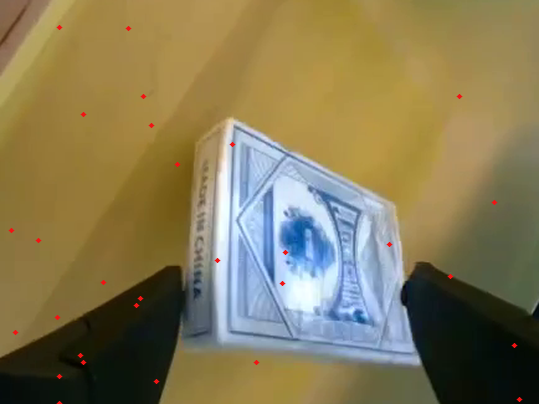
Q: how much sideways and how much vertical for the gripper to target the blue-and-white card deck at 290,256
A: left 0.0 inches, up 0.2 inches
